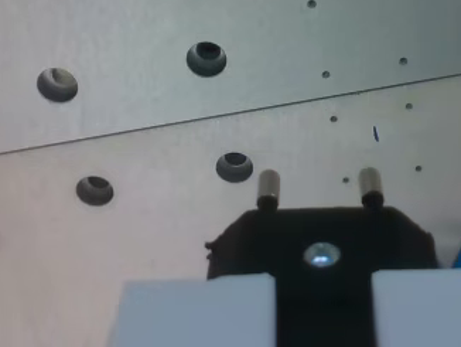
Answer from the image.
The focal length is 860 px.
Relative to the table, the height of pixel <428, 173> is 0.00 m.
